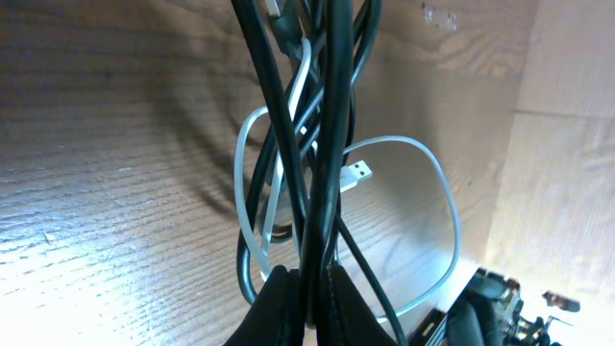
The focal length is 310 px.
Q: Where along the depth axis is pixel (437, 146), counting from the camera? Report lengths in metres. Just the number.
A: 0.378
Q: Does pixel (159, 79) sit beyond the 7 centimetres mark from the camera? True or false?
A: True.
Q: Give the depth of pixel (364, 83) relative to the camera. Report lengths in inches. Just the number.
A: 9.2
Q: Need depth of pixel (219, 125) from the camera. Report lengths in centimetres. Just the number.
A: 14.9
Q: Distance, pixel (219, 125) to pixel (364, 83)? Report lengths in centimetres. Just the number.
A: 12.7
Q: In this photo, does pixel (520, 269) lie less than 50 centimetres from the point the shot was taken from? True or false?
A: False.
